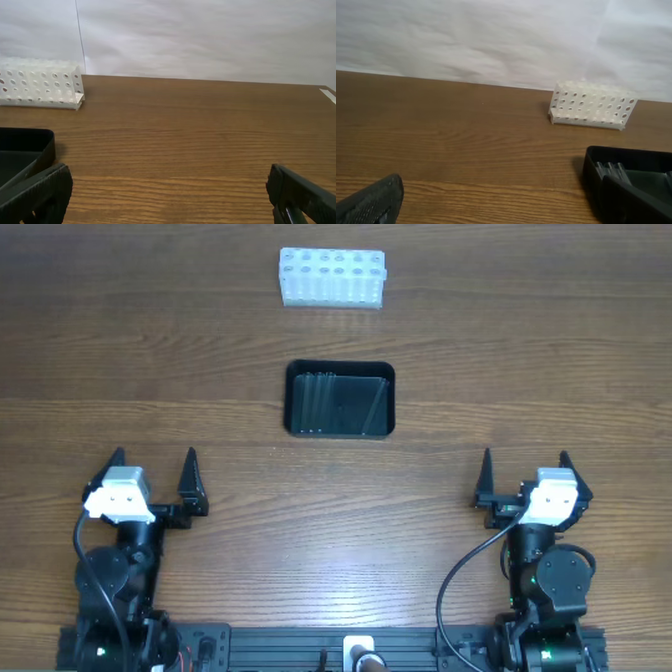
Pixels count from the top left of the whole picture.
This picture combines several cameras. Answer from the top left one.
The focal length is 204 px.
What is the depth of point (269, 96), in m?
0.572
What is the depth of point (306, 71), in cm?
63.5
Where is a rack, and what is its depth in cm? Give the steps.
Pixel: (33, 83)
Edge pixels: (30, 106), (33, 59)
Apparent size = √((33 - 30)² + (106 - 59)²) = 47 px
Actual size ≈ 10.0 cm
Distance = focal length · actual size / apparent size = 204 · 10.0 / 47 = 43.4 cm
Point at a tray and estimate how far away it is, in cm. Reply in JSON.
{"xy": [8, 159], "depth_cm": 31.2}
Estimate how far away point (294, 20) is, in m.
0.550
